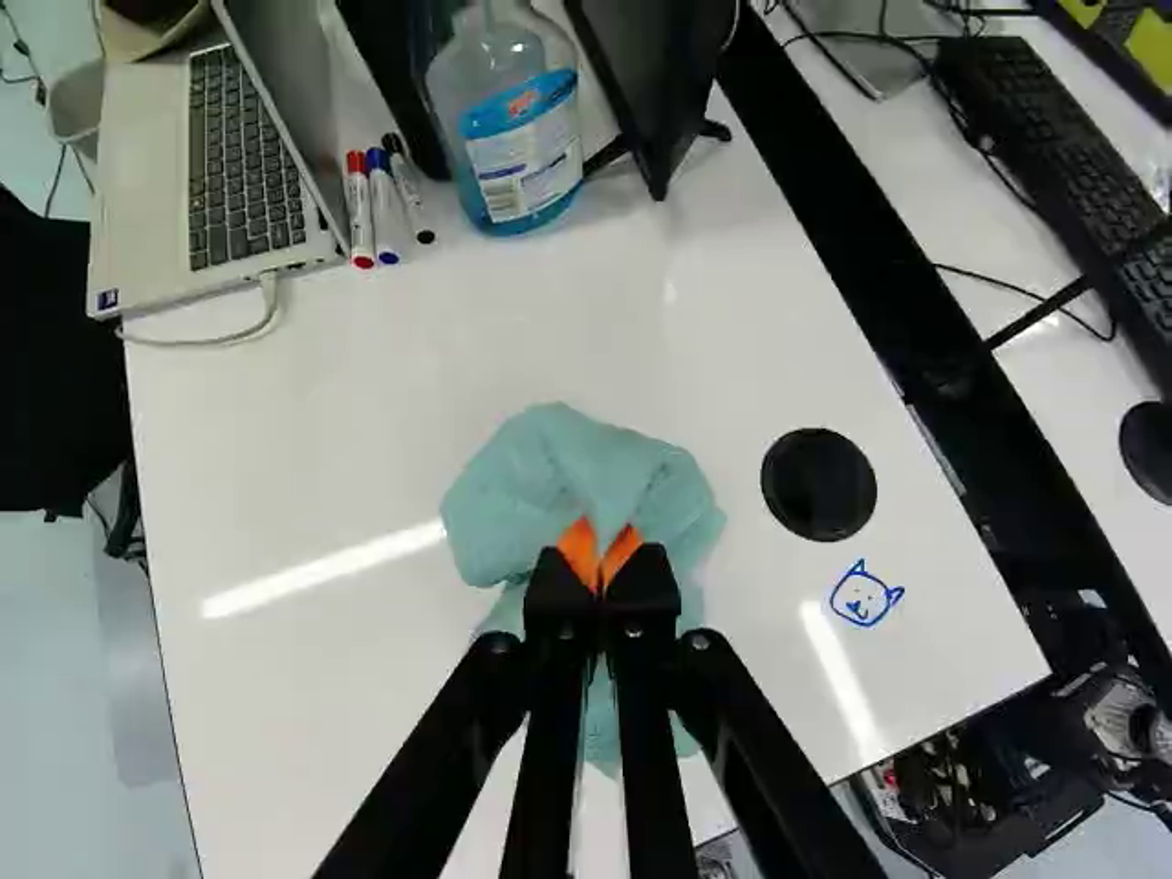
<question>How wide is the blue doodle, so I know how far to open the claw (mm)? No need to be exact. Format: JSON</question>
<answer>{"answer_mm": 42}</answer>
<question>Tell me how far into the scene the blue doodle sits, measured from the camera. (in mm) No need to be exact. Format: JSON</question>
<answer>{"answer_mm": 321}</answer>
<question>From this vantage point, how far off is the desk (mm)? No need to be exact. Format: JSON</question>
<answer>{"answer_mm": 351}</answer>
